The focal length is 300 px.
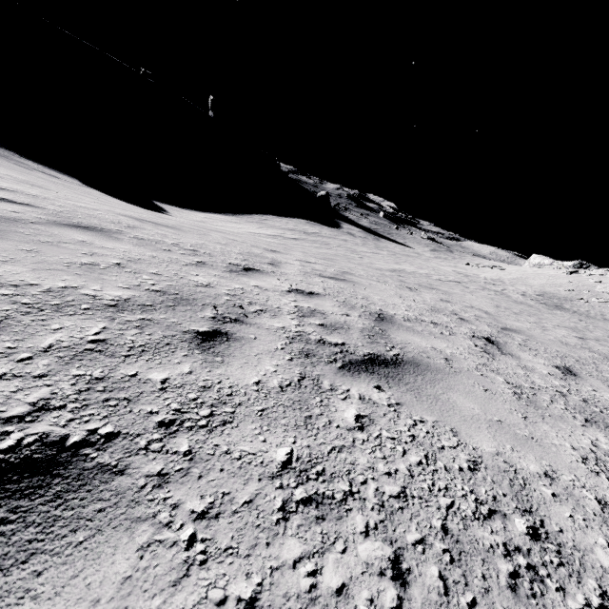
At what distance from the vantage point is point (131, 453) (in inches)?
42.3

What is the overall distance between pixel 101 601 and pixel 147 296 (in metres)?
2.03

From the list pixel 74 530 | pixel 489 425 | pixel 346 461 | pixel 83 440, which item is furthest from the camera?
pixel 489 425

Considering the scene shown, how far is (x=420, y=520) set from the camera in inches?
46.4

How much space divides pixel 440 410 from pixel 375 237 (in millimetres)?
61014

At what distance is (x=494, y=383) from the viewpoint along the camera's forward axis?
306 centimetres

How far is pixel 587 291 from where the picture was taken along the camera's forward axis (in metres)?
27.0

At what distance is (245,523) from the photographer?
96 centimetres

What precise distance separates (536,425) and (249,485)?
7.89 feet

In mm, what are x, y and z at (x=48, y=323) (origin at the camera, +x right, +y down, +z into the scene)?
(-1382, 100, 1641)

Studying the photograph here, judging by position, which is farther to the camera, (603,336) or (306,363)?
(603,336)

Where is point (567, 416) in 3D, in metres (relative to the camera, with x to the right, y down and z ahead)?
(2.44, 1.03, 2.82)

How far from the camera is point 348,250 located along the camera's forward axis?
23844 mm

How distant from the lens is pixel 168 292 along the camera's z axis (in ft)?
8.68

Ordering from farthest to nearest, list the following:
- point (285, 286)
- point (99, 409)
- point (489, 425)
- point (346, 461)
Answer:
point (285, 286)
point (489, 425)
point (346, 461)
point (99, 409)

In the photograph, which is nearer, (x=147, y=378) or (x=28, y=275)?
(x=147, y=378)

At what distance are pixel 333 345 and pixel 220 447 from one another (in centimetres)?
159

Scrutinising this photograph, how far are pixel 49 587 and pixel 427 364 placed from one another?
2.89 meters

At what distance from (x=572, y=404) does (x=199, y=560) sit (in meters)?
3.91

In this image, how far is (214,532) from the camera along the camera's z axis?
35.9 inches

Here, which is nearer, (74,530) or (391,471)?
(74,530)

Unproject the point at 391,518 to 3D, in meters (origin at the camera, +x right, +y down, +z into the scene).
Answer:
(0.33, 0.81, 1.15)

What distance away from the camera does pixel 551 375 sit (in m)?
4.09
